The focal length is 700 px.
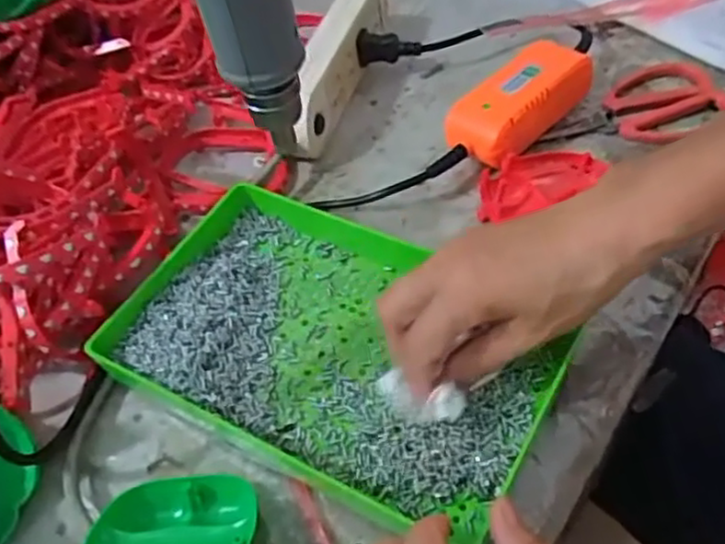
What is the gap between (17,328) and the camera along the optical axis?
1.256ft

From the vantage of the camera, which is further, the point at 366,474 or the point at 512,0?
the point at 512,0

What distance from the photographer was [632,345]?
405 millimetres

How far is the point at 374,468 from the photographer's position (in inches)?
13.84

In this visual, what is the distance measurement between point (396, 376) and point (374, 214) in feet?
0.489

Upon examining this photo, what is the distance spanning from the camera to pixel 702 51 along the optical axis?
21.24 inches

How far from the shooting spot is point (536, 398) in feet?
1.198

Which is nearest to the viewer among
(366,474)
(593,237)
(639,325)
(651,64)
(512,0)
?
(593,237)

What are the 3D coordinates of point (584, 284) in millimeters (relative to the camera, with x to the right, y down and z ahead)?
(100, 6, 309)

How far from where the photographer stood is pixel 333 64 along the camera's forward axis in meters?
0.526

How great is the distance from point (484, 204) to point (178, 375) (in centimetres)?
21.8

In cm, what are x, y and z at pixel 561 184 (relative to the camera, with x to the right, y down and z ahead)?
(13.2, -5.8, 45.4)

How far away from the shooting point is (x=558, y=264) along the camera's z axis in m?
0.309

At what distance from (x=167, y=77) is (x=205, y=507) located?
0.371 m

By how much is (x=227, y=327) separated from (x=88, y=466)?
10.6cm

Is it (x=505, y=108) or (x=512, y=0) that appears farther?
(x=512, y=0)

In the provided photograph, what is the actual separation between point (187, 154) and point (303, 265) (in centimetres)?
17.8

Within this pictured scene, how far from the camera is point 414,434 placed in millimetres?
356

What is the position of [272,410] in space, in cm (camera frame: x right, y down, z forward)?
(-4.9, 7.6, 38.2)

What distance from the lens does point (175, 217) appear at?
1.645 feet

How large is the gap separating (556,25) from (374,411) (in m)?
0.375

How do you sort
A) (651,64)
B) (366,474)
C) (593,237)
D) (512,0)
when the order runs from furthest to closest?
(512,0) → (651,64) → (366,474) → (593,237)

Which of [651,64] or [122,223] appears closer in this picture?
[122,223]
